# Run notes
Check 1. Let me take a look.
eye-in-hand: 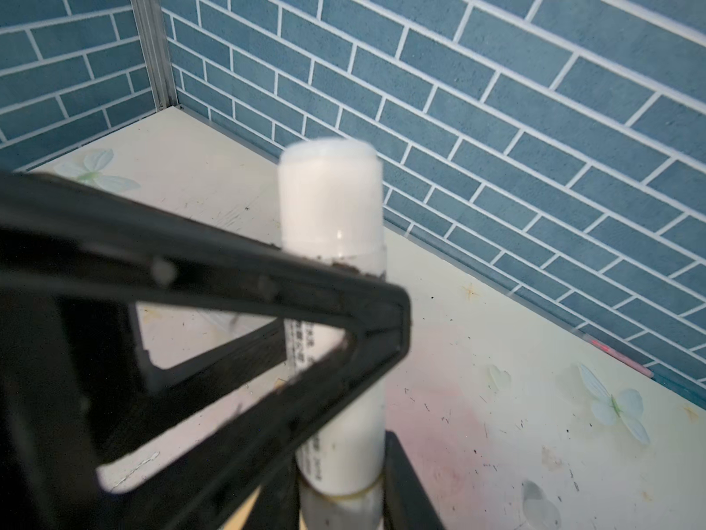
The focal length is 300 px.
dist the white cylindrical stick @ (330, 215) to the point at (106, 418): 73mm
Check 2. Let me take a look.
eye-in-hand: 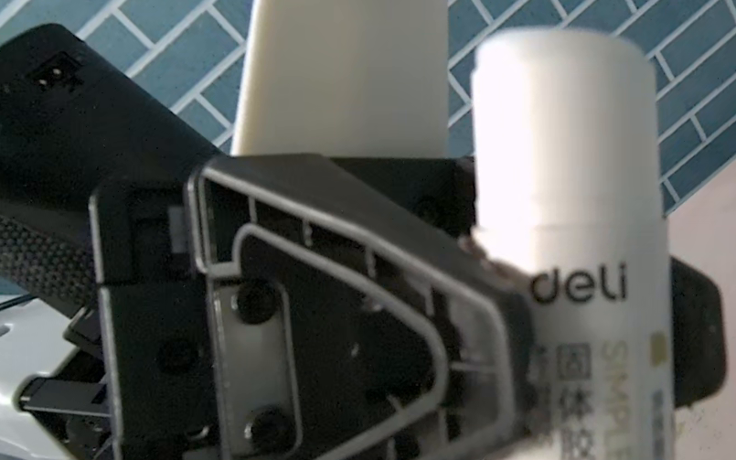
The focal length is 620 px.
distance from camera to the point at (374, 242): 89mm
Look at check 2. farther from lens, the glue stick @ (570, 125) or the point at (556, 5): The point at (556, 5)
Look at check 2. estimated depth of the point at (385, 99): 150mm
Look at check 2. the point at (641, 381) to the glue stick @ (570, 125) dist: 30mm
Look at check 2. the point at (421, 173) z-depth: 144mm
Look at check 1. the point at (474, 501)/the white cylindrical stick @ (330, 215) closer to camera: The white cylindrical stick @ (330, 215)
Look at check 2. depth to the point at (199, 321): 142mm
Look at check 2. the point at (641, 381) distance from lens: 67mm
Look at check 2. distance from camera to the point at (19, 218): 202mm
